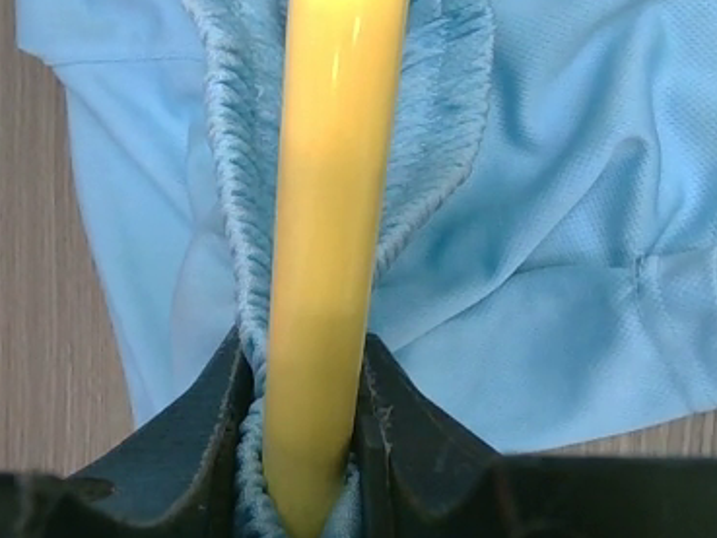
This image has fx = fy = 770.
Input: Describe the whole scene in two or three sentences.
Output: A light blue garment with a ribbed edge lies rumpled on a brown wood-grain surface. A smooth, glossy yellow rod-like object runs down the middle of the view in front of it. The dark jaws of a gripper reach in from the bottom of the photo.
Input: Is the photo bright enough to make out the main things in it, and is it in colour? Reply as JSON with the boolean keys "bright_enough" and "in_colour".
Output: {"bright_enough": true, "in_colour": true}
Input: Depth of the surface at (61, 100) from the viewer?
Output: 32.1 centimetres
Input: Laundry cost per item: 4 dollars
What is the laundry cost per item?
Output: 4 dollars
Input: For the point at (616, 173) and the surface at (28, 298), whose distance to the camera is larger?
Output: the surface at (28, 298)
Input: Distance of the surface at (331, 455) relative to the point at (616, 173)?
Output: 17.5 centimetres
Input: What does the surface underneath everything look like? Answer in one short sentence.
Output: It is a brownish surface with a wood-grain pattern.
